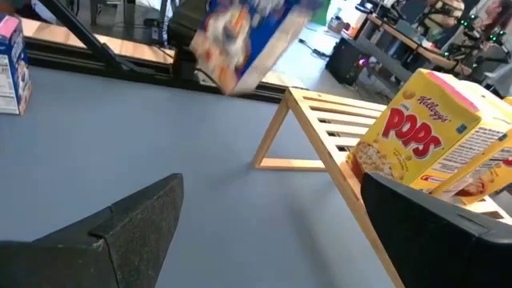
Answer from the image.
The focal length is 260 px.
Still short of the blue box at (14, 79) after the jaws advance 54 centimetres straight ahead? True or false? false
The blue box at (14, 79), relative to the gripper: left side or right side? Easy: left.
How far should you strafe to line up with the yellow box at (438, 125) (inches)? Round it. That's 5 inches right.
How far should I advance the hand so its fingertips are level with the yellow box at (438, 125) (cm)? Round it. Estimated 10 centimetres.
